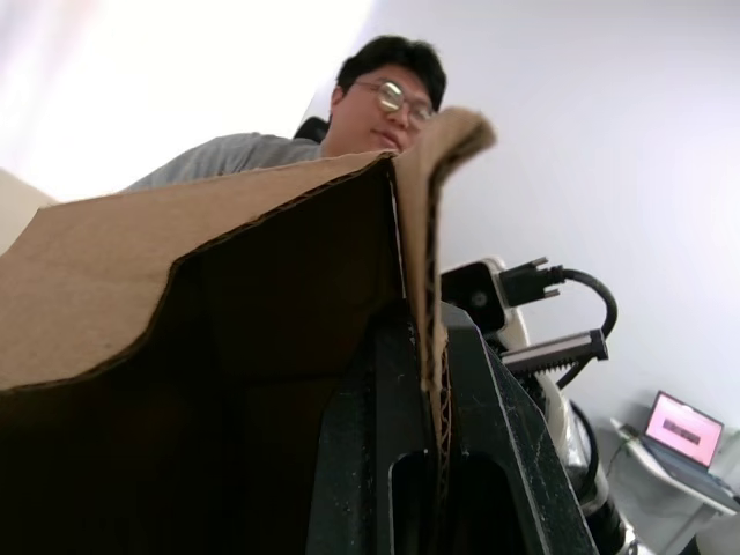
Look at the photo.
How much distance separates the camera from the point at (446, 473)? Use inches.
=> 2.4 inches
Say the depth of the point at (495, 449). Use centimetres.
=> 5.8 centimetres
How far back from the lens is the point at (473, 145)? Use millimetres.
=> 65 millimetres
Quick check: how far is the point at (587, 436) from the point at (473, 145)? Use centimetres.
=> 31.0 centimetres
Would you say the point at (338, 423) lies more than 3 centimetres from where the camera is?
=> yep
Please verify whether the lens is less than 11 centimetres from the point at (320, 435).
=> yep
